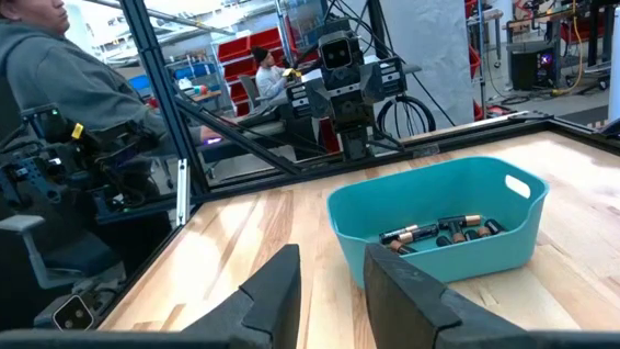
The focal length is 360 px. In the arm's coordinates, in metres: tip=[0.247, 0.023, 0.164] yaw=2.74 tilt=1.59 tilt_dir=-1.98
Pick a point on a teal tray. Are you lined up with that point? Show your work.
Teal tray: pixel (480, 186)
Where the gripper would land if lowered vertically: below the image
Offset right in the image ≈ 0.185 m
Offset up in the image ≈ 0.316 m
Image right, in the arm's axes = (cos(yaw), sin(yaw)) = (cos(2.74), sin(2.74)) = (-0.920, 0.391)
Image up, in the arm's axes = (-sin(yaw), cos(yaw)) = (-0.391, -0.920)
Move = offset right * image right + offset up * image up = 0.185 * (-0.920, 0.391) + 0.316 * (-0.391, -0.920) = (-0.294, -0.218) m
Target = tip + move = (0.247, 0.023) + (-0.294, -0.218) = (-0.047, -0.195) m
Length of the move = sqrt((-0.294)^2 + (-0.218)^2) = 0.366 m
Lined up (within 0.02 m)? 0.366 >= 0.02, so no
